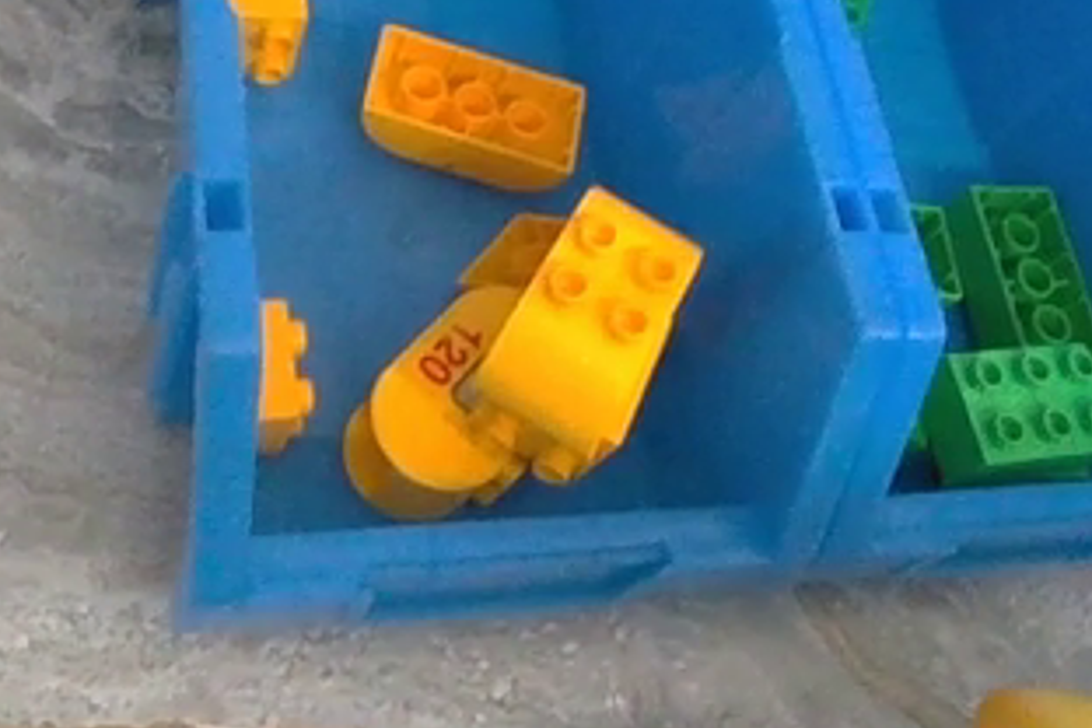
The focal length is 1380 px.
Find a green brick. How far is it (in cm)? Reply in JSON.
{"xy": [1016, 414], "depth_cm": 36.6}
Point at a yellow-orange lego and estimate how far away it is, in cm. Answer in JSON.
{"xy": [463, 113], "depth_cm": 40.3}
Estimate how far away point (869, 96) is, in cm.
32.9
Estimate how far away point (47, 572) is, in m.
0.34
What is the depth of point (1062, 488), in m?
0.36
